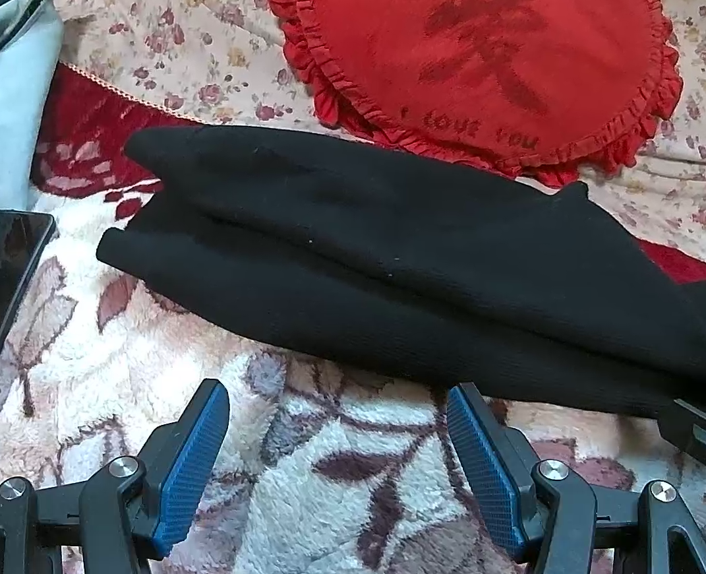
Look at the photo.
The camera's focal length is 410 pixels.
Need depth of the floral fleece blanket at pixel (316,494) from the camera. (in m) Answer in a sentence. From where the picture was taken, the floral fleece blanket at pixel (316,494) is about 0.154 metres away.
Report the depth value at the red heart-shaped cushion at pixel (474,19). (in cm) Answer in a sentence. From the lens, the red heart-shaped cushion at pixel (474,19) is about 27.9 centimetres away.
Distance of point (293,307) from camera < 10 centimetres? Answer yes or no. no
